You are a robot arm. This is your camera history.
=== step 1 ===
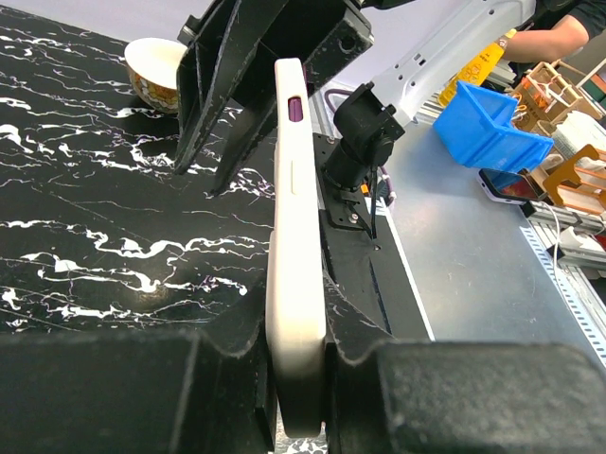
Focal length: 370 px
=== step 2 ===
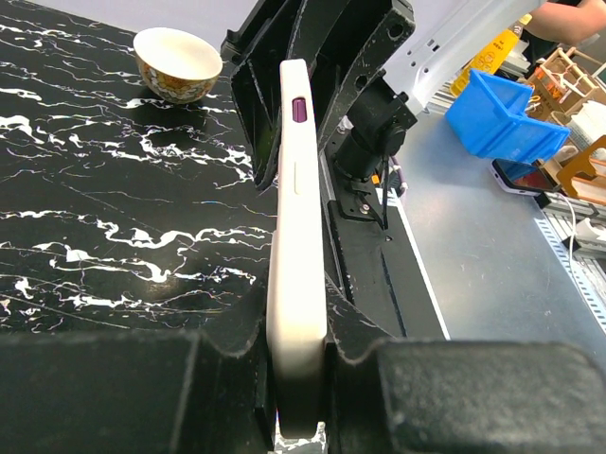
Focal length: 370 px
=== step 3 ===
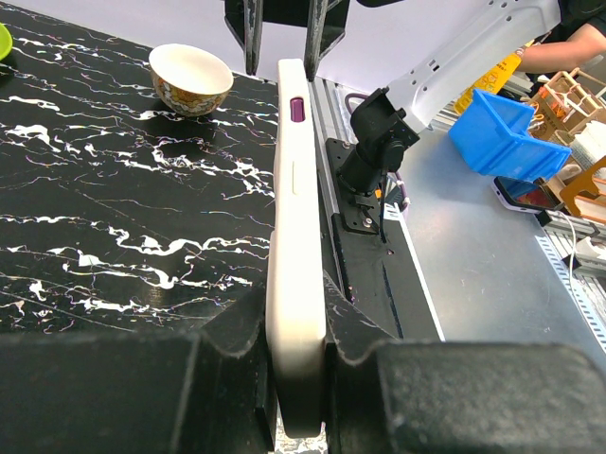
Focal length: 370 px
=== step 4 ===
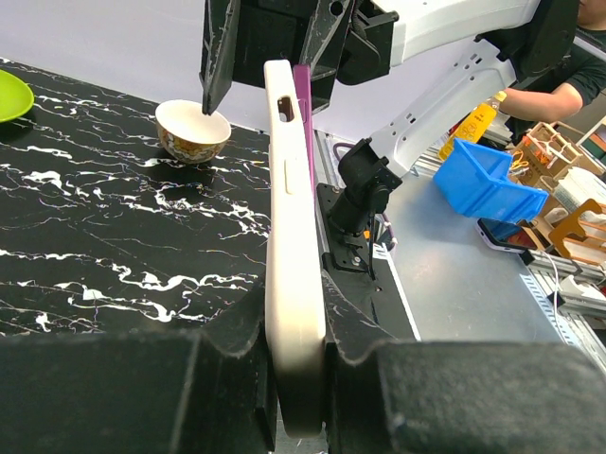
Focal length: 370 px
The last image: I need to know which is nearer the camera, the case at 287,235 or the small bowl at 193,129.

The case.

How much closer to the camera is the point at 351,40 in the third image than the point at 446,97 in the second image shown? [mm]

190 mm.

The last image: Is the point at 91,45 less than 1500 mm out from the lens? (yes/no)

Yes.

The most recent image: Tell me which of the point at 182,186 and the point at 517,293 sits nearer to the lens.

The point at 182,186.

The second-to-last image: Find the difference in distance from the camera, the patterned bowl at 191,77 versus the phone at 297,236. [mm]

Roughly 454 mm.

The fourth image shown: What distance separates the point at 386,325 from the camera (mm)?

Roughly 517 mm.

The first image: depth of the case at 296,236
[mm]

Roughly 94 mm.

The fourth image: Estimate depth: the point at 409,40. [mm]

Roughly 372 mm.

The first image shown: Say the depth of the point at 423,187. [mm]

Roughly 691 mm.

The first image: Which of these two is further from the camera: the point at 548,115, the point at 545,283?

The point at 548,115.

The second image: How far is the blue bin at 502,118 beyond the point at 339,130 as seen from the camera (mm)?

Roughly 96 mm.

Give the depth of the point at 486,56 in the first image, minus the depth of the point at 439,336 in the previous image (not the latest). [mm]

408 mm.

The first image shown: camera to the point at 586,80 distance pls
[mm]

Roughly 3598 mm.

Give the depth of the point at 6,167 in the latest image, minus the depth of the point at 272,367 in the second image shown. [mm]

368 mm.

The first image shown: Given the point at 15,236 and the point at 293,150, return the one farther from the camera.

The point at 15,236.

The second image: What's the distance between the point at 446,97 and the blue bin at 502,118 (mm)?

Roughly 248 mm.

